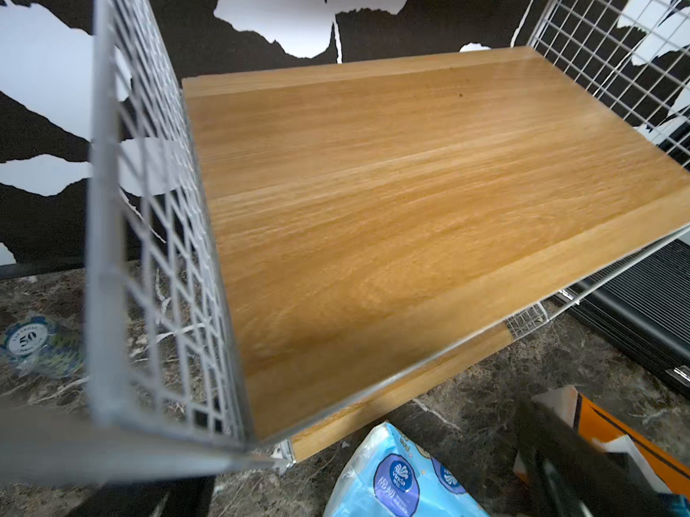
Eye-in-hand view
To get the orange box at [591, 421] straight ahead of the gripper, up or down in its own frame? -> down
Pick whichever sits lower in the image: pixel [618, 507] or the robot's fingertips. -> pixel [618, 507]
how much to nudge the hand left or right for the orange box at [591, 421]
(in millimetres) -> right by 206
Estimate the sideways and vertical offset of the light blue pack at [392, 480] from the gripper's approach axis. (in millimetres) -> right by 15; down by 182
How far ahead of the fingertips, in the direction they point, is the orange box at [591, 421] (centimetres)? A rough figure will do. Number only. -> 12
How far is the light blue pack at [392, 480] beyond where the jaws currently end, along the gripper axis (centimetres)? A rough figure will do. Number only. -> 7
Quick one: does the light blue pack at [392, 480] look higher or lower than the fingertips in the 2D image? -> lower
